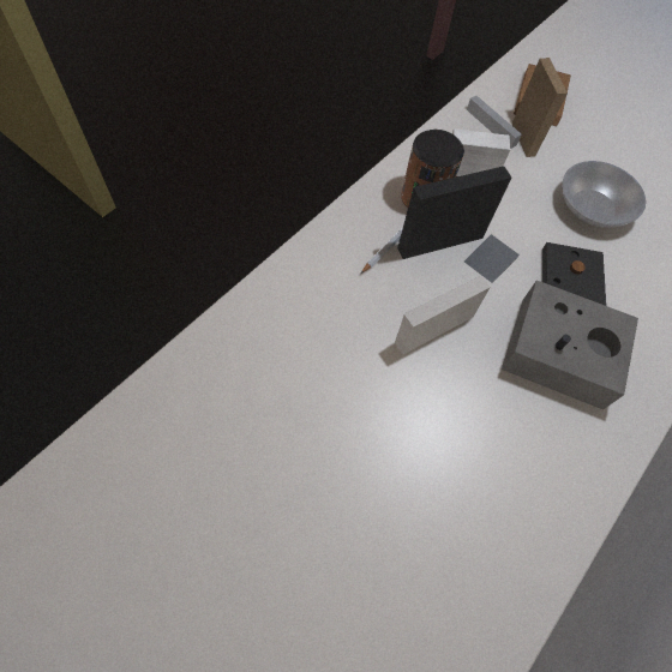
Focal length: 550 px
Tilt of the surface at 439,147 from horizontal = 0 deg
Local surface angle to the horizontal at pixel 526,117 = 90 deg
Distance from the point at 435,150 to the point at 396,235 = 13.2 cm
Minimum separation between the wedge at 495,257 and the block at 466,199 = 0.6 cm
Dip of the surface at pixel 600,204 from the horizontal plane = 0 deg
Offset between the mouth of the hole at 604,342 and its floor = 2.6 cm
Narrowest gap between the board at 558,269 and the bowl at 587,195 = 4.2 cm
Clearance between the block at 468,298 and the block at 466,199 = 10.1 cm
